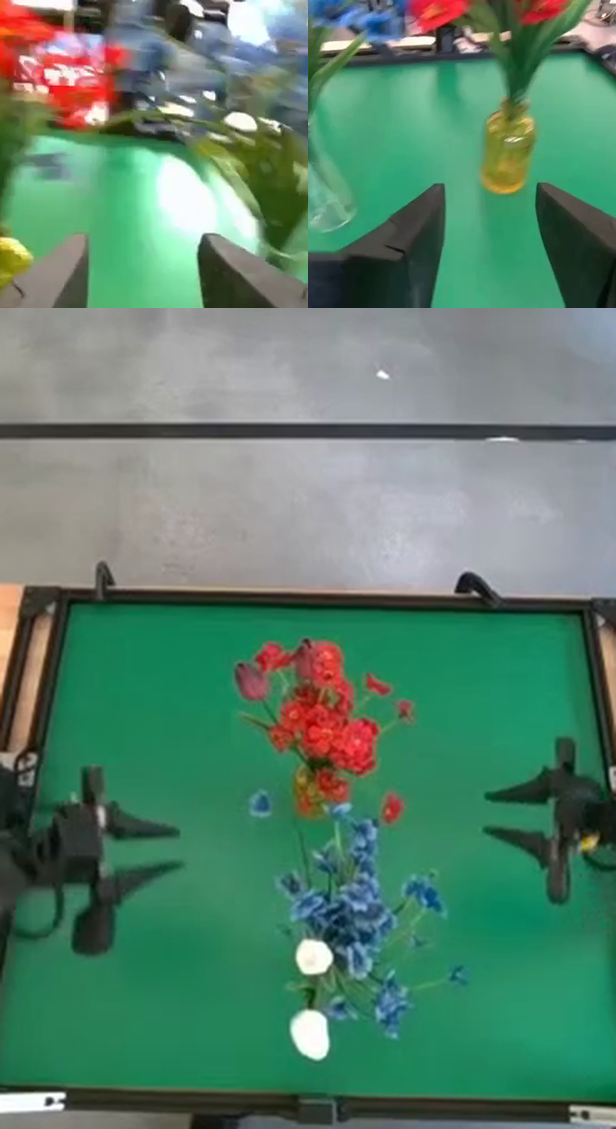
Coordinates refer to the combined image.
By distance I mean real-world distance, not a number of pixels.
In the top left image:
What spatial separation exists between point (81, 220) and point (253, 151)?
34.0 cm

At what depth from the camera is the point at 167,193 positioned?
2.075 ft

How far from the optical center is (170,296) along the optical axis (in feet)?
1.490

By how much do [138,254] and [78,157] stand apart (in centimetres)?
25.7

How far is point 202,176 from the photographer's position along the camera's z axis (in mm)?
682

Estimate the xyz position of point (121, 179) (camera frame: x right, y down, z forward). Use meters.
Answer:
(-0.054, 0.041, 0.657)

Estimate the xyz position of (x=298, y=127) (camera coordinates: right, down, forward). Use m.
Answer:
(0.082, -0.015, 0.251)

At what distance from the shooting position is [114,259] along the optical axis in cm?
49.5

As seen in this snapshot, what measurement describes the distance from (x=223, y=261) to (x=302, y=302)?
0.021 m

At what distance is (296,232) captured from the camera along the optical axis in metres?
0.291

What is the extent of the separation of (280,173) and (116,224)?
32.4 centimetres

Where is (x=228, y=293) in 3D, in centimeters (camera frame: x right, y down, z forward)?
(1.6, 3.0, 8.8)

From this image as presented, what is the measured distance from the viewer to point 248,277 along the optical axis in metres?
0.082

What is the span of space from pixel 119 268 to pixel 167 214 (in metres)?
0.131

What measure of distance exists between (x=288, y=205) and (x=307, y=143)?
0.048m

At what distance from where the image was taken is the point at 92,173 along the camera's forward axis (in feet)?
2.183

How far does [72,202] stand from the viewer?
0.586m

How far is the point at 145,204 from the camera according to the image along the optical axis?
0.603m
